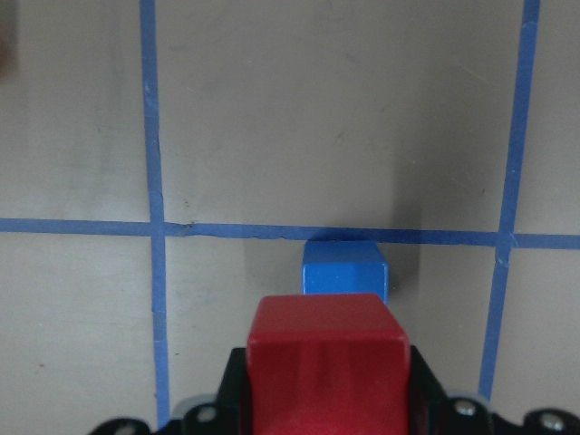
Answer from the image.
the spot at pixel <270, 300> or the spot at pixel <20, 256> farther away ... spot at pixel <20, 256>
